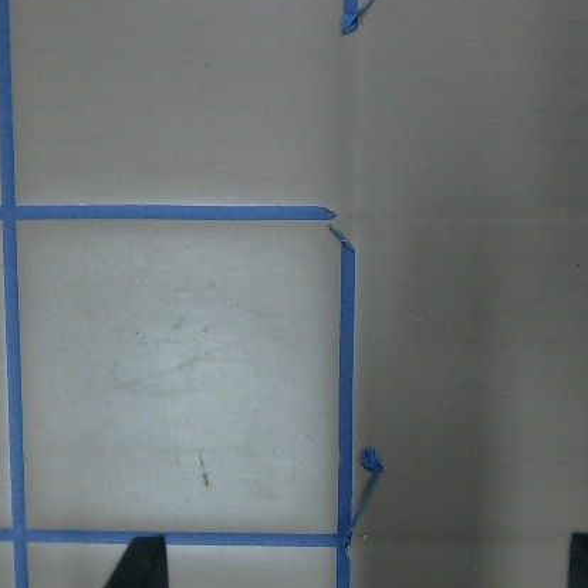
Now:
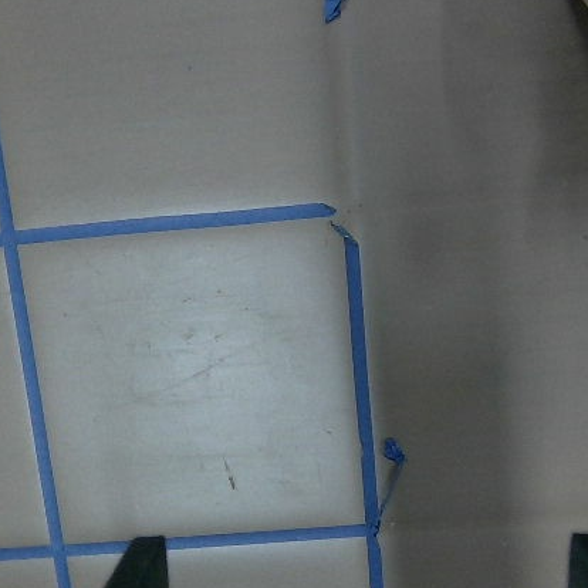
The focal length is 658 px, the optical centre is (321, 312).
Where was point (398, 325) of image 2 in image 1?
[387, 335]
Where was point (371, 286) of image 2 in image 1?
[364, 292]
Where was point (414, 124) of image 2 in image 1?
[419, 138]
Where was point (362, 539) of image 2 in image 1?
[332, 549]
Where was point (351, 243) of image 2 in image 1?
[348, 248]
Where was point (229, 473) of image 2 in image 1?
[203, 470]
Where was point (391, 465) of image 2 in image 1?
[368, 475]
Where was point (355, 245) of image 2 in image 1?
[352, 250]
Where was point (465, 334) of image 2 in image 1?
[453, 349]
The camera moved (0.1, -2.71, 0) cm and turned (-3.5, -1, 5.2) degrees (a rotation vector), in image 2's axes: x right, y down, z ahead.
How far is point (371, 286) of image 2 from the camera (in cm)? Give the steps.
Same point in image 1: (364, 292)
Lens distortion: small
Corrected for the turn = (364, 292) rotated by (3.5, 1, -5.2) degrees = (372, 247)
Parallax in y = 247 - 286 = -39 px
Pixels from centre = 247 - 312 = -65 px
Depth = (focal length · move down - pixels from centre · move ahead) / parallax = (658 · (-2.71) - (-65) · 0) / (-39) = (-1783.18 - 0) / (-39) = -1783.18 / (-39) = 45.7 cm
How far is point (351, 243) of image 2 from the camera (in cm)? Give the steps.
Same point in image 1: (348, 248)
Lens distortion: small
Corrected for the turn = (348, 248) rotated by (3.5, 1, -5.2) degrees = (352, 204)
Parallax in y = 204 - 243 = -39 px
Pixels from centre = 204 - 312 = -108 px
Depth = (focal length · move down - pixels from centre · move ahead) / parallax = (658 · (-2.71) - (-108) · 0) / (-39) = (-1783.18 - 0) / (-39) = -1783.18 / (-39) = 45.7 cm
